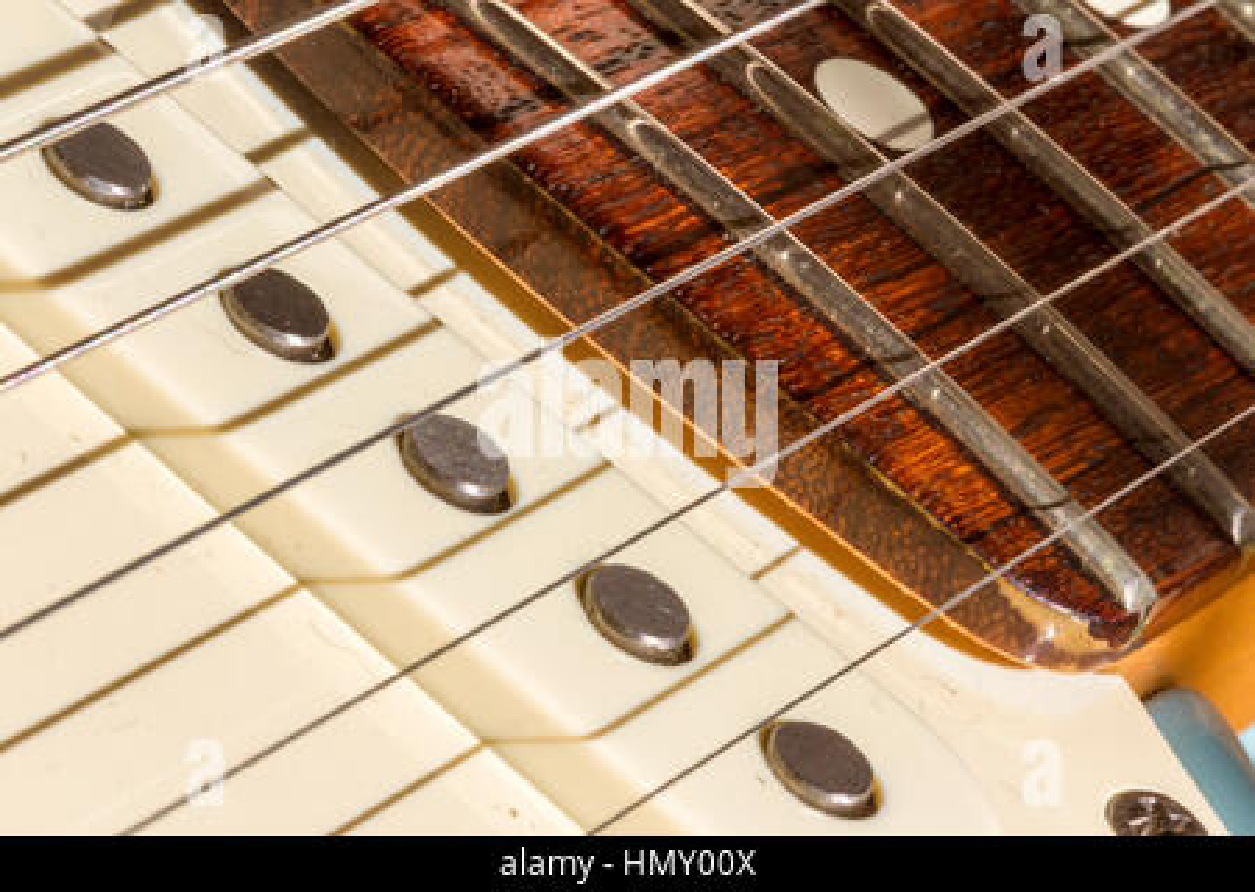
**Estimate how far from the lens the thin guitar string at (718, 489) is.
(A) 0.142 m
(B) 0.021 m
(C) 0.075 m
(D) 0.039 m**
(A)

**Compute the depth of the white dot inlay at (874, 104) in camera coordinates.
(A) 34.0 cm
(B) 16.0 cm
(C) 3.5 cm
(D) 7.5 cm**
(B)

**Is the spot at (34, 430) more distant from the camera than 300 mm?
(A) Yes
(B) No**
(B)

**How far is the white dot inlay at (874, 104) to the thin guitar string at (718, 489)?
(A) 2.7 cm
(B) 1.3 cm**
(A)

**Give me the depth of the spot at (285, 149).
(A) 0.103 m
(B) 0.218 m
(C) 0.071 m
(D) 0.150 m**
(D)

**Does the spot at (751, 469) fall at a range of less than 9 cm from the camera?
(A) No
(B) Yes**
(A)

